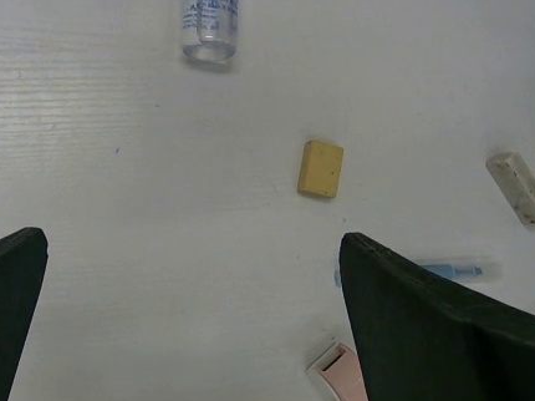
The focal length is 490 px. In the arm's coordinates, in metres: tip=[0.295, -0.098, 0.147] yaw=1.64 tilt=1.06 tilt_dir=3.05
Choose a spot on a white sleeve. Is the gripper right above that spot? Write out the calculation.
White sleeve: pixel (342, 375)
Going straight down, the gripper lands at: (135, 248)
Offset right in the image ≈ 0.112 m
Offset up in the image ≈ -0.071 m
Image right, in the arm's axes = (cos(yaw), sin(yaw)) = (cos(1.64), sin(1.64)) = (-0.069, 0.998)
Image up, in the arm's axes = (-sin(yaw), cos(yaw)) = (-0.998, -0.069)
Move = offset right × image right + offset up × image up = 0.112 × (-0.069, 0.998) + (-0.071) × (-0.998, -0.069) = (0.063, 0.117) m
New position = tip + move = (0.295, -0.098) + (0.063, 0.117) = (0.358, 0.019) m
Distance to move = √(0.063² + 0.117²) = 0.133 m
Lined up (within 0.02 m)? 0.133 ≥ 0.02, so no
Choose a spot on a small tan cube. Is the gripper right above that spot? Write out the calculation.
Small tan cube: pixel (322, 166)
Going straight down, the gripper lands at: (135, 248)
Offset right in the image ≈ 0.112 m
Offset up in the image ≈ 0.050 m
Image right, in the arm's axes = (cos(yaw), sin(yaw)) = (cos(1.64), sin(1.64)) = (-0.069, 0.998)
Image up, in the arm's axes = (-sin(yaw), cos(yaw)) = (-0.998, -0.069)
Move = offset right × image right + offset up × image up = 0.112 × (-0.069, 0.998) + 0.050 × (-0.998, -0.069) = (-0.058, 0.108) m
New position = tip + move = (0.295, -0.098) + (-0.058, 0.108) = (0.237, 0.010) m
Distance to move = √((-0.058)² + 0.108²) = 0.123 m
Lined up (within 0.02 m)? 0.123 ≥ 0.02, so no
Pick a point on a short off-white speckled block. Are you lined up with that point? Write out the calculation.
Short off-white speckled block: pixel (521, 187)
Going straight down, the gripper lands at: (135, 248)
Offset right in the image ≈ 0.254 m
Offset up in the image ≈ 0.041 m
Image right, in the arm's axes = (cos(yaw), sin(yaw)) = (cos(1.64), sin(1.64)) = (-0.069, 0.998)
Image up, in the arm's axes = (-sin(yaw), cos(yaw)) = (-0.998, -0.069)
Move = offset right × image right + offset up × image up = 0.254 × (-0.069, 0.998) + 0.041 × (-0.998, -0.069) = (-0.058, 0.251) m
New position = tip + move = (0.295, -0.098) + (-0.058, 0.251) = (0.237, 0.153) m
Distance to move = √((-0.058)² + 0.251²) = 0.258 m
Lined up (within 0.02 m)? 0.258 ≥ 0.02, so no
